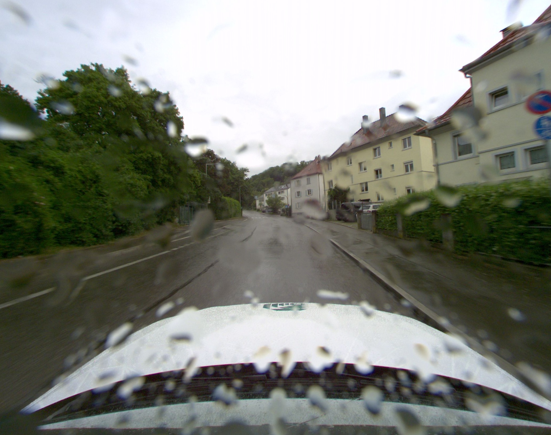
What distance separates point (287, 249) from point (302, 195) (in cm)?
5312

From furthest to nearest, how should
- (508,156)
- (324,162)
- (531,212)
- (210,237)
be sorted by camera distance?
1. (324,162)
2. (210,237)
3. (508,156)
4. (531,212)

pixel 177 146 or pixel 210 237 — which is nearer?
pixel 210 237

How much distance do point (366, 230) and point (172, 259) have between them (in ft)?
35.4

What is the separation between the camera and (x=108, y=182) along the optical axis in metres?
11.6

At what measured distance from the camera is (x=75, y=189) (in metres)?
10.7

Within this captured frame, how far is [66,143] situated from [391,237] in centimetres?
1518

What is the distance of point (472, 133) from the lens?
39.4 feet

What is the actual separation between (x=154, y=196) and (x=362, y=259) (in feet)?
46.9

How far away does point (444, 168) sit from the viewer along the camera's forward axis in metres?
13.2

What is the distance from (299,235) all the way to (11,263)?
11704 mm

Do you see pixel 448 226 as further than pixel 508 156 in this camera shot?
No

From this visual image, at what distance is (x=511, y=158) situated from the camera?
10290 millimetres

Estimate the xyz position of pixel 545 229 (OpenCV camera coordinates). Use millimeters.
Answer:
(4838, 214, 4527)

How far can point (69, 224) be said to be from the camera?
9.90m

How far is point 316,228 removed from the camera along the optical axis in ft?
63.8

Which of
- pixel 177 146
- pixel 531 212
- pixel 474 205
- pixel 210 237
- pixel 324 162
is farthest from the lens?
pixel 324 162

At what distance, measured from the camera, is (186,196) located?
63.8 ft

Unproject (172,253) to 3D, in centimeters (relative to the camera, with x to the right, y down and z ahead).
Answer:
(-385, 133, 983)

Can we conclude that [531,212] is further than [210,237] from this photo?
No

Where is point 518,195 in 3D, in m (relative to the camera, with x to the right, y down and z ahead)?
(4.85, -0.44, 5.01)

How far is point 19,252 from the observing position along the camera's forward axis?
7.91 m

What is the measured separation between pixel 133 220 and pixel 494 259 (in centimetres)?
1447
